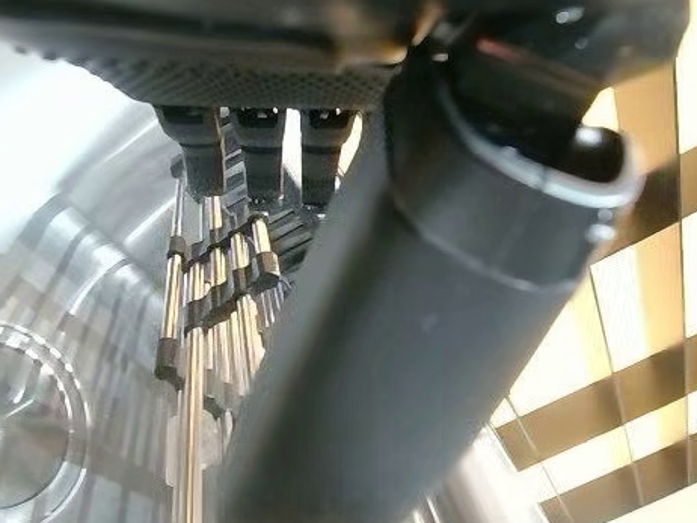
Measured in 3D, the distance from pixel x=433, y=61 to pixel x=156, y=65 is 40 mm.
The 3D distance between pixel x=373, y=433 and pixel x=537, y=217 comes to 36 mm.
From the lens, pixel x=156, y=65 is about 65 mm away.
From the viewpoint of this photo, pixel x=269, y=507 is 76 mm away.
